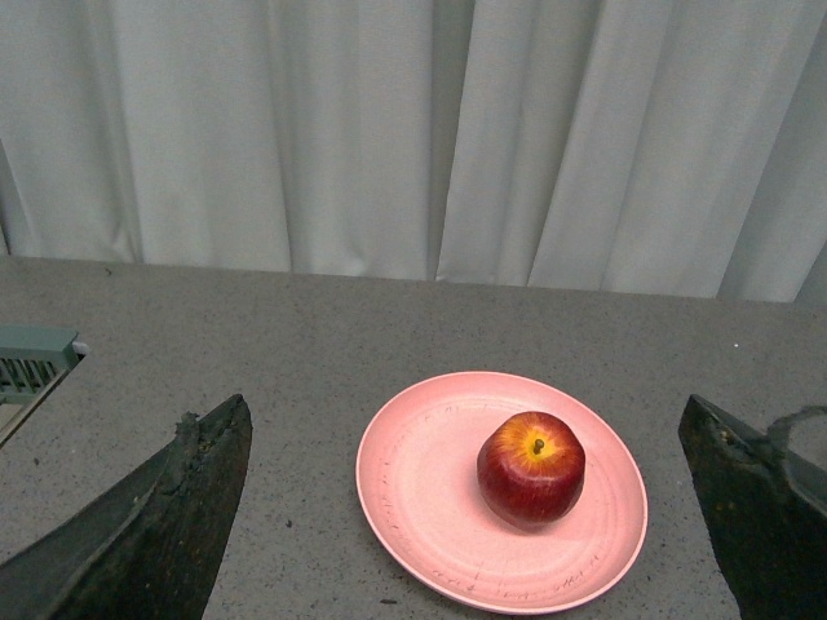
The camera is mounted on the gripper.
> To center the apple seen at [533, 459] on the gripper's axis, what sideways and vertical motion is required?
right 7.5 cm, down 20.0 cm
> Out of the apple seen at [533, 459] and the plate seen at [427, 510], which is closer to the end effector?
the apple
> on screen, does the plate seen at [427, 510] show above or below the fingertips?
below
